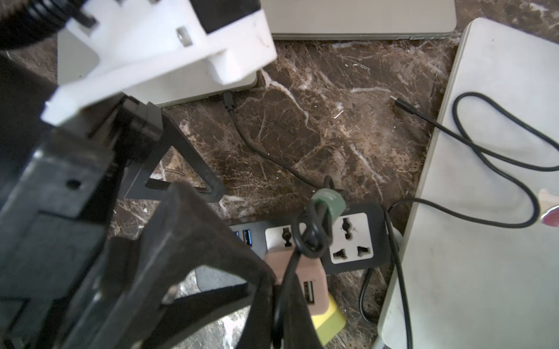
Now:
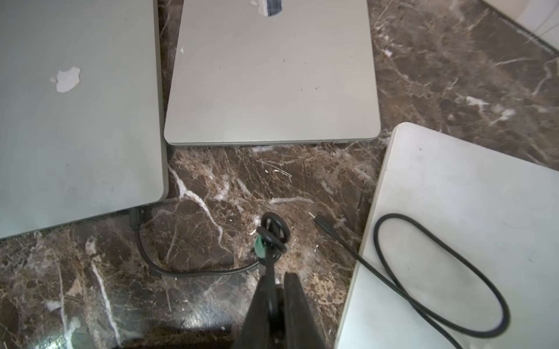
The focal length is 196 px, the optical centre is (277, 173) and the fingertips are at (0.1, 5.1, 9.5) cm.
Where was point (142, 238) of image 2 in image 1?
[234, 121]
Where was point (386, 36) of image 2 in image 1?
out of view
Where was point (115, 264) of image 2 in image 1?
[210, 143]
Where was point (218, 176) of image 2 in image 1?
[301, 69]
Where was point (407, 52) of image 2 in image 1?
out of view
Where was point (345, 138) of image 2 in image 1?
[423, 32]
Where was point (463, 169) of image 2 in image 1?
[529, 57]
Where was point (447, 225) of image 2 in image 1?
[515, 101]
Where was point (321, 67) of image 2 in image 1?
out of view
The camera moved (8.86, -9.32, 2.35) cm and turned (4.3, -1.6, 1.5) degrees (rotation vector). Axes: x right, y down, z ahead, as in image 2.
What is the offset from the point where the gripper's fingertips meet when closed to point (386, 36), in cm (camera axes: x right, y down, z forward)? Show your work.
Match in image 1: out of view, so can't triangulate
Estimated depth ≈ 21.7 cm
Right of the camera ≈ 12.0 cm
Down from the camera ≈ -14.2 cm
From the fingertips = (right, down, depth) - fingertips = (12.0, -14.2, 21.7) - (0.1, 5.1, 9.5) = (11.9, -19.3, 12.2) cm
If I closed now, would that point be between the fingertips? no
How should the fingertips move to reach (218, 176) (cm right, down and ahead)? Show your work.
Match in image 1: (301, 69)
Lens distortion: small, but non-square pixels can throw off triangulation
Estimated depth ≈ 19.7 cm
Right of the camera = (x - centre x) · depth / focal length = (218 - 277) · 19.7 / 196 = -5.9 cm
Down from the camera = (y - centre y) · depth / focal length = (176 - 173) · 19.7 / 196 = 0.3 cm
From the fingertips = (right, down, depth) - fingertips = (-5.9, 0.3, 19.7) - (0.1, 5.1, 9.5) = (-6.0, -4.8, 10.2) cm
If I closed now, would that point be between the fingertips? no
